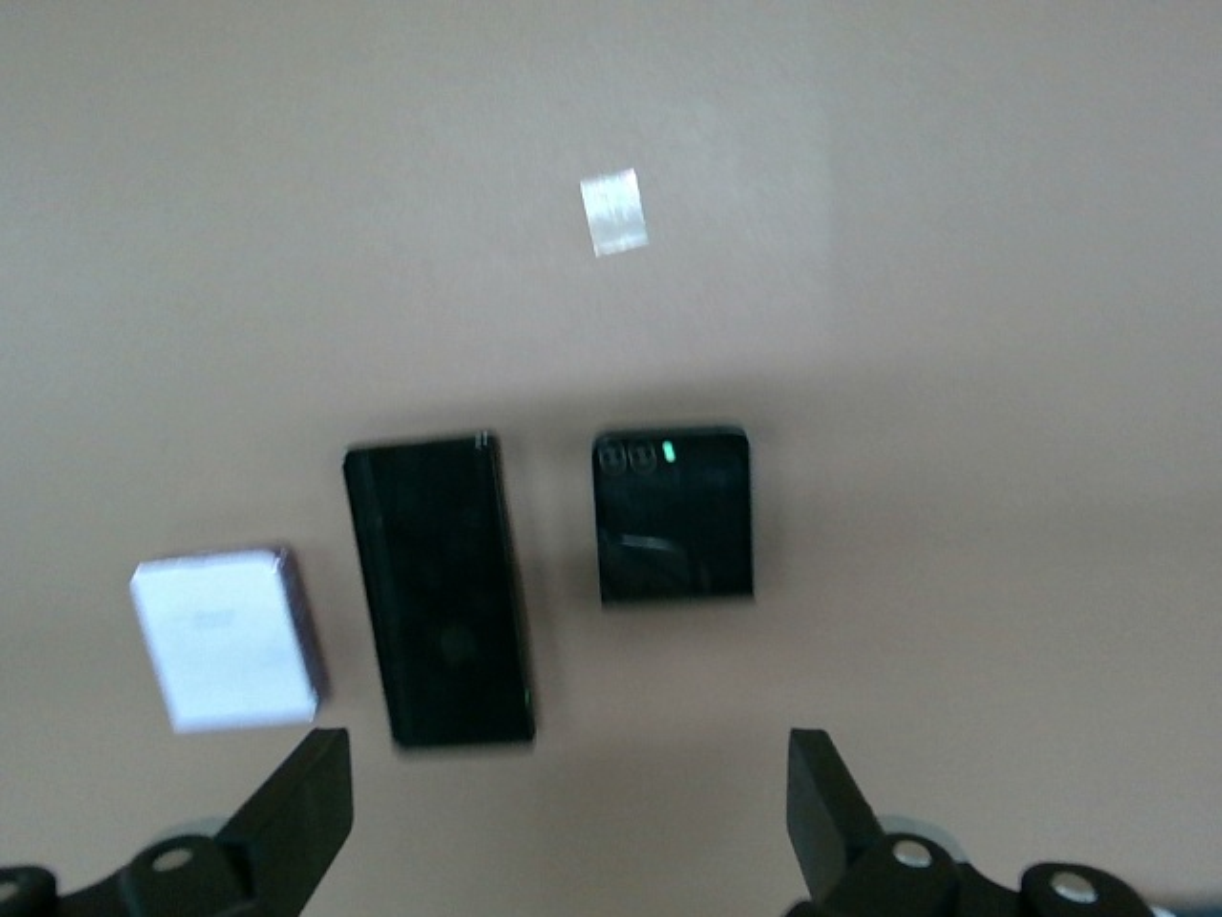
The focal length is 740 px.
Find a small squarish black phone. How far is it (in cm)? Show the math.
Position in the image: (673, 488)
Edges: (669, 430), (676, 598)
Span in pixels = sqrt((676 - 669)^2 + (598 - 430)^2) = 168 px
Actual span ≈ 7.8 cm
Distance = focal length * actual span / span in pixels = 740 * 7.8 / 168 = 34.4 cm
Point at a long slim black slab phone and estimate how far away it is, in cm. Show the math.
Position in the image: (430, 516)
Edges: (369, 604), (517, 582)
Span in pixels = sqrt((517 - 369)^2 + (604 - 582)^2) = 150 px
Actual span ≈ 7.3 cm
Distance = focal length * actual span / span in pixels = 740 * 7.3 / 150 = 36.0 cm
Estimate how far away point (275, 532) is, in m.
0.359
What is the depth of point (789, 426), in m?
0.339
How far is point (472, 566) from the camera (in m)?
0.346
